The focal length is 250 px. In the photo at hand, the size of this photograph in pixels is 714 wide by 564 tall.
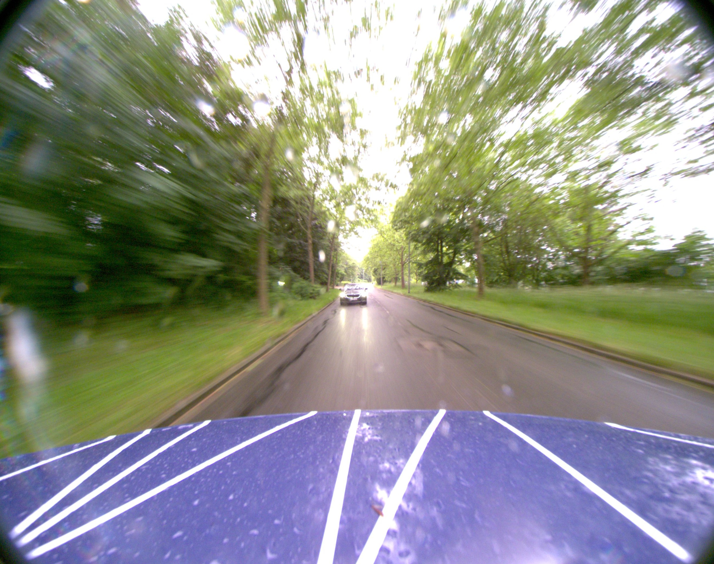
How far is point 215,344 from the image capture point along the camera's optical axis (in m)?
6.06

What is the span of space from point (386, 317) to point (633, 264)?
982 inches

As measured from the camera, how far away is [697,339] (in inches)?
222

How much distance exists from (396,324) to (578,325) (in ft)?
18.5

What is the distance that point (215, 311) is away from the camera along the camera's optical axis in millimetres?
10754

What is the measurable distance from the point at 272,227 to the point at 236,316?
16553 mm

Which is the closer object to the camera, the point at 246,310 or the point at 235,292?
the point at 246,310

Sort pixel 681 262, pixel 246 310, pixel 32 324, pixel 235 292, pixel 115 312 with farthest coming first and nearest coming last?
pixel 681 262 > pixel 235 292 > pixel 246 310 > pixel 115 312 > pixel 32 324

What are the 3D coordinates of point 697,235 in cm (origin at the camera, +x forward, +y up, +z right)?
(1893, 372, 2564)

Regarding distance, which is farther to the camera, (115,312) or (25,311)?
(115,312)

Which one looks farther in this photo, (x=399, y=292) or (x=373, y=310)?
(x=399, y=292)

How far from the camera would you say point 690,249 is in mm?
18591

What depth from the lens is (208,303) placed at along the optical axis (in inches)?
414

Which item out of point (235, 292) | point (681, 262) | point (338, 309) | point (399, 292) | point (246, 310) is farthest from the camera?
point (399, 292)

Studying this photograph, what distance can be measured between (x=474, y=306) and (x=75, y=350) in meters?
14.0

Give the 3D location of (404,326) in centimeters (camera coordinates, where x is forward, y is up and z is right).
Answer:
(915, -152, 170)

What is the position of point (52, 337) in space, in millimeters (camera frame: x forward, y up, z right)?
(5428, -1139, -6619)

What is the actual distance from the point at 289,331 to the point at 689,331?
10668mm

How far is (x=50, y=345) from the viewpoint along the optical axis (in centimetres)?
487

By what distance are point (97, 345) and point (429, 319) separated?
10124 mm

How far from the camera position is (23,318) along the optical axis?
4877mm

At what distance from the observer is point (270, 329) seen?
7.97m

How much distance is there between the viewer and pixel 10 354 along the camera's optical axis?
13.6 feet
